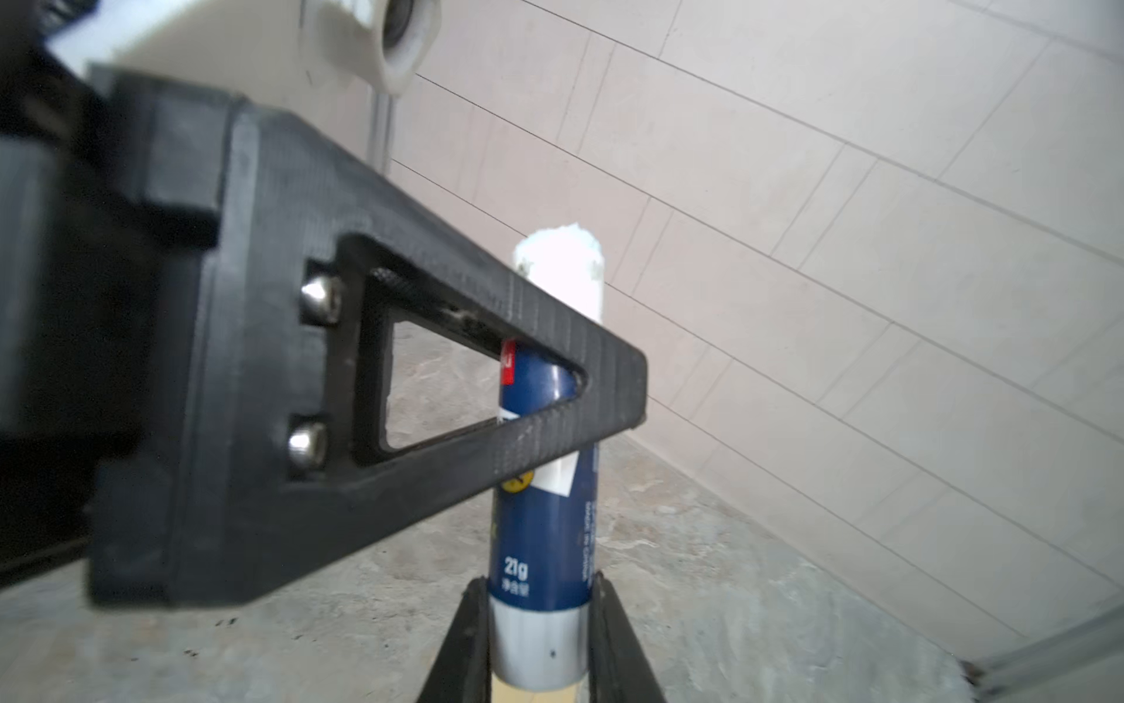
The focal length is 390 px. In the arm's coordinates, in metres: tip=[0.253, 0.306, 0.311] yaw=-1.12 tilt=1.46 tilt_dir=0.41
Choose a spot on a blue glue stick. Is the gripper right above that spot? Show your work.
Blue glue stick: pixel (542, 535)
Going straight down, the gripper lands at: (536, 605)
Error right in the image ≈ -0.006 m
Error up in the image ≈ 0.002 m
Image right, in the arm's axes = (cos(yaw), sin(yaw)) = (cos(-1.12), sin(-1.12)) = (0.436, -0.900)
Image up, in the arm's axes = (-sin(yaw), cos(yaw)) = (0.900, 0.436)
Move = error right × image right + error up × image up = -0.006 × (0.436, -0.900) + 0.002 × (0.900, 0.436) = (-0.001, 0.006) m
Goal = tip + move = (0.253, 0.306) + (-0.001, 0.006) = (0.252, 0.312) m
Distance to move = √((-0.001)² + 0.006²) = 0.006 m
Lined up (within 0.02 m)? 0.006 < 0.02, so yes
